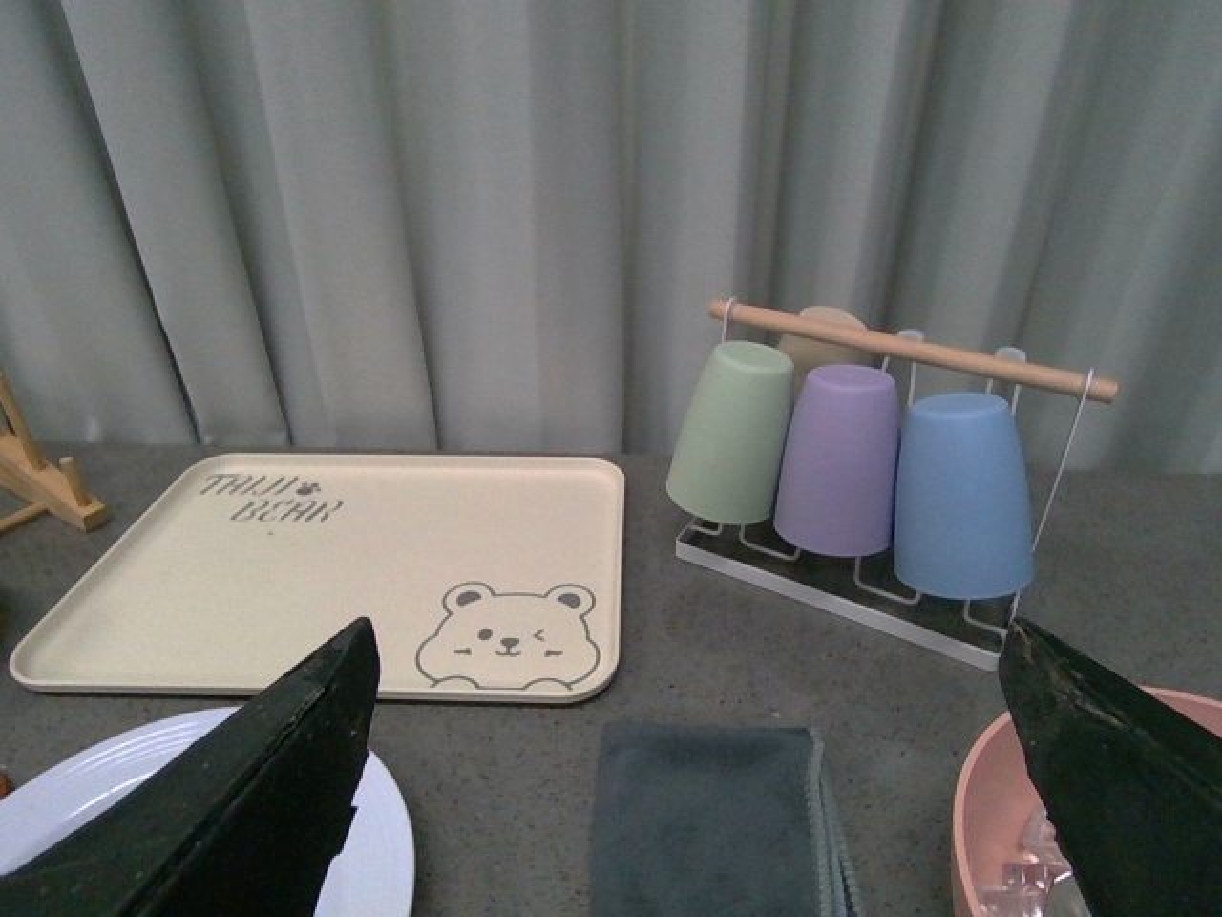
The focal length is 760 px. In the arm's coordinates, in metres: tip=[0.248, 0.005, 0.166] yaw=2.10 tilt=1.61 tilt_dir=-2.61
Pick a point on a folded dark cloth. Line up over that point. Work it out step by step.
Folded dark cloth: pixel (707, 824)
Going straight down, the gripper lands: below the image
Offset right in the image: about 0.033 m
Offset up in the image: about 0.172 m
Image right, in the arm's axes = (cos(yaw), sin(yaw)) = (cos(2.10), sin(2.10)) = (-0.505, 0.863)
Image up, in the arm's axes = (-sin(yaw), cos(yaw)) = (-0.863, -0.505)
Move = offset right * image right + offset up * image up = 0.033 * (-0.505, 0.863) + 0.172 * (-0.863, -0.505) = (-0.165, -0.058) m
Goal = tip + move = (0.248, 0.005) + (-0.165, -0.058) = (0.083, -0.053) m
Distance to move = sqrt((-0.165)^2 + (-0.058)^2) = 0.175 m
Lined up before moving (within 0.02 m)? 0.175 >= 0.02, so no
